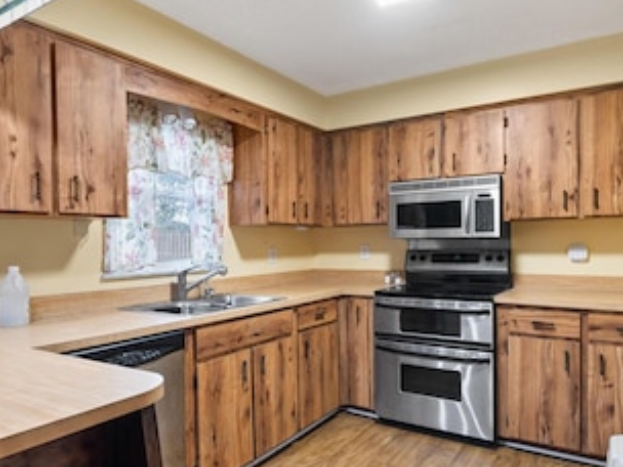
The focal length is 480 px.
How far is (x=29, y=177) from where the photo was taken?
2.00 m

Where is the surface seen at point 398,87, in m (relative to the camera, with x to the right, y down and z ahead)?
(0.68, -1.14, 3.79)

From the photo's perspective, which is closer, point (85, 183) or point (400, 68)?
point (85, 183)

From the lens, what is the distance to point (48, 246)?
7.58 ft

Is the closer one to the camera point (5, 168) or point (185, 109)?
point (5, 168)

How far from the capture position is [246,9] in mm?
2625

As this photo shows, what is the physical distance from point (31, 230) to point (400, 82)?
2.80m

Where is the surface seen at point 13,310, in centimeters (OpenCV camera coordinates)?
(-129, 34, 203)

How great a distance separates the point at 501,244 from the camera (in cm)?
341

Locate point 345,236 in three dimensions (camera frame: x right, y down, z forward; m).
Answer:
(0.29, 0.04, 4.25)

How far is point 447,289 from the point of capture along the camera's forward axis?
3.36m

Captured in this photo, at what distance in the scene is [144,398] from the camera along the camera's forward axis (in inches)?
41.5

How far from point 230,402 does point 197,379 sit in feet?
0.93

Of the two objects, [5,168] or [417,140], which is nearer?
[5,168]

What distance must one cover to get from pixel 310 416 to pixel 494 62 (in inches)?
107

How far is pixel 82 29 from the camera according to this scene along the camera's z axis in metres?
2.24

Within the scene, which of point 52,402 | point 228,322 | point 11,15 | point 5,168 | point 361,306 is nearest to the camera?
point 52,402

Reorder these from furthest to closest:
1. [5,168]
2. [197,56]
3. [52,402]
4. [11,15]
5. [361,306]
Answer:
[361,306] > [197,56] > [5,168] > [11,15] > [52,402]

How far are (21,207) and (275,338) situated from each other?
149 centimetres

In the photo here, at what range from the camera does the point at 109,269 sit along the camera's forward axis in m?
2.59

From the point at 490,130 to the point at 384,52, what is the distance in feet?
2.99

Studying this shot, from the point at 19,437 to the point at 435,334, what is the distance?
2.62 m

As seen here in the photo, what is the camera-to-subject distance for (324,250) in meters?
4.37
